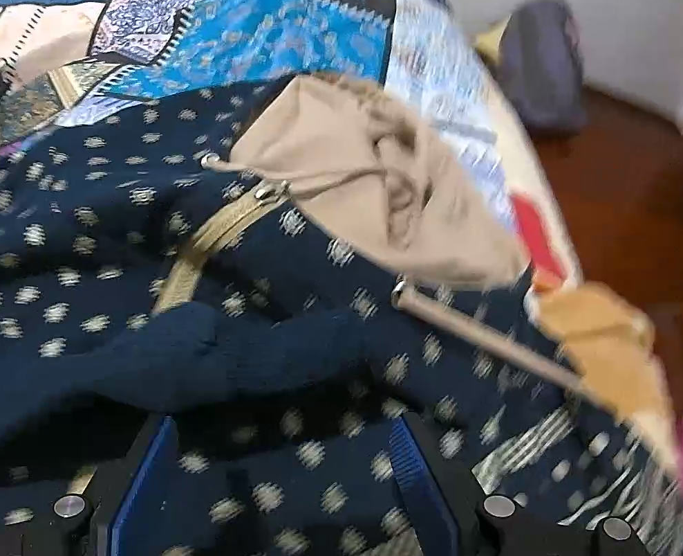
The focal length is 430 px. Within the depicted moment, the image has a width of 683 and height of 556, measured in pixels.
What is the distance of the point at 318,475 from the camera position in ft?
0.573

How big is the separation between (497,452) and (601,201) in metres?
1.194

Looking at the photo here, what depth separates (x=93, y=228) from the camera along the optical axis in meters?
0.183

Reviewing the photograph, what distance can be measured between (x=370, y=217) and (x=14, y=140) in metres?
0.279

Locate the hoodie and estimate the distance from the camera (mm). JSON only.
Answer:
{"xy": [30, 261], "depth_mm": 178}

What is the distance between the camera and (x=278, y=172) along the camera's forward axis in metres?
0.232

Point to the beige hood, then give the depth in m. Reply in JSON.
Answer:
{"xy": [362, 171], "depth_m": 0.232}

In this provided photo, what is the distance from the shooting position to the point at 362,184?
230 millimetres

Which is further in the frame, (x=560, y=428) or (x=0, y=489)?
(x=560, y=428)

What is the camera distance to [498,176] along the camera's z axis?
352mm

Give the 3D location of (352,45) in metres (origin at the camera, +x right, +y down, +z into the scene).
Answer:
(0.019, -0.243, 0.402)

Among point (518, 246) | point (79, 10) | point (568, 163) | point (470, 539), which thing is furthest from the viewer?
point (568, 163)

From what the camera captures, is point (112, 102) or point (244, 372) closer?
point (244, 372)

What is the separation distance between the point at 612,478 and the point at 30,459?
0.925ft

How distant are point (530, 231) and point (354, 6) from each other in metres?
0.309

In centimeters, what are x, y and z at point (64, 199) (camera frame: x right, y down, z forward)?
(-14.2, -4.5, 18.7)

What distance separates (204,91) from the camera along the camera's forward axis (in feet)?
0.932

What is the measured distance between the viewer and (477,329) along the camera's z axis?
18.1 cm

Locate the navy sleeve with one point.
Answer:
(127,379)

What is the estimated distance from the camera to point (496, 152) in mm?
377
